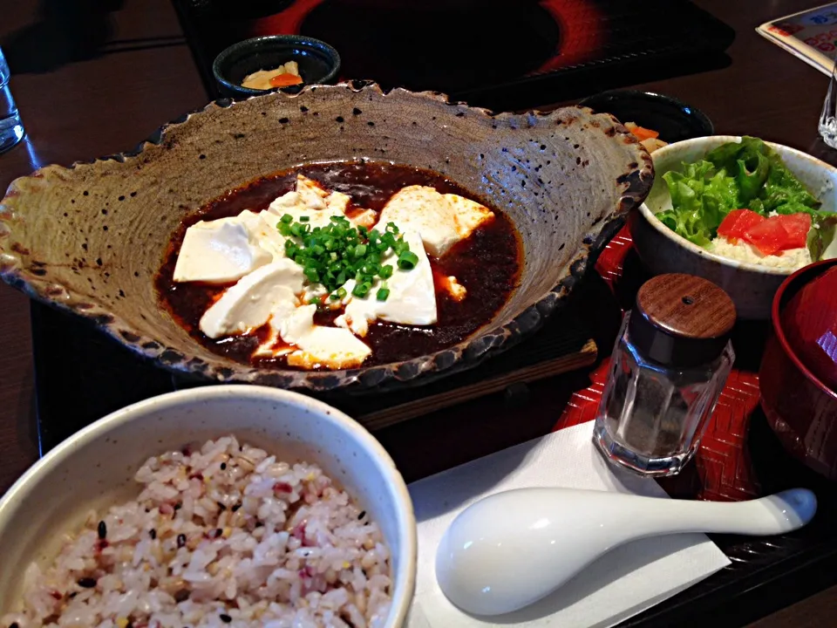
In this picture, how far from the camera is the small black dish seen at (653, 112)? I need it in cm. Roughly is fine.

Roughly 57 cm.

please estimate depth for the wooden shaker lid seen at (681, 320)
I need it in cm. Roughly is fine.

Roughly 35 cm.

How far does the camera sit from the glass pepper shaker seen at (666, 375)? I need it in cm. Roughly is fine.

Roughly 38 cm.

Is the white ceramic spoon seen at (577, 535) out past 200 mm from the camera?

Yes.

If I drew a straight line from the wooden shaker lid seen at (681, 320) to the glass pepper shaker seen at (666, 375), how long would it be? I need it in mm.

Roughly 34 mm.

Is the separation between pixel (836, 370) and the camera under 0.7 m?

Yes.

